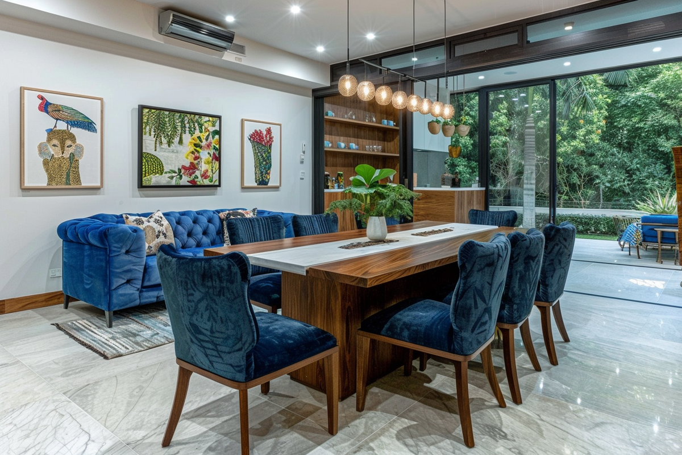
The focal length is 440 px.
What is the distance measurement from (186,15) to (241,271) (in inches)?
154

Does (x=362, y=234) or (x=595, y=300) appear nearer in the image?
(x=362, y=234)

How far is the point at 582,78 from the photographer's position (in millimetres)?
7457

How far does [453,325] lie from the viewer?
6.09ft

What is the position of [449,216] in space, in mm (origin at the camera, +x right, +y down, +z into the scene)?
(1399, -143, 5723)

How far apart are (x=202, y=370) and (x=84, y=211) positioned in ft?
10.7

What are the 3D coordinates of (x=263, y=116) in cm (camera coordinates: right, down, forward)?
(-103, -147, 588)

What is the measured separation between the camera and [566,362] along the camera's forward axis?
9.09 feet

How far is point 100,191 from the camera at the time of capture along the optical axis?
434 centimetres

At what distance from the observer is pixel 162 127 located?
4.72 metres

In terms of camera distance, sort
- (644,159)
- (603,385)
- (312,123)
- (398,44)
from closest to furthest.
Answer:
1. (603,385)
2. (398,44)
3. (312,123)
4. (644,159)

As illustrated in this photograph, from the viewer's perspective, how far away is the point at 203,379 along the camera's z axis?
8.34 ft

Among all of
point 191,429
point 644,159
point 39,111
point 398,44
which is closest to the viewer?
point 191,429

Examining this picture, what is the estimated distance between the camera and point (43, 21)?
382 centimetres

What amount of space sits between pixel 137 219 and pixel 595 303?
444 centimetres

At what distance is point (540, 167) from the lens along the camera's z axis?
5.85m

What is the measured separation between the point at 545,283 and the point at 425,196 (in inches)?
133

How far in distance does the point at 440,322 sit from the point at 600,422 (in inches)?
35.8

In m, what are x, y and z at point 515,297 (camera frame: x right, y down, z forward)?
(0.88, 0.36, 2.24)

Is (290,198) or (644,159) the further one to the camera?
(644,159)

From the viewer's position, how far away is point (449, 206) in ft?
18.8

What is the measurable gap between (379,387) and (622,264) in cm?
468

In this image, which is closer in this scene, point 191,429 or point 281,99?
point 191,429
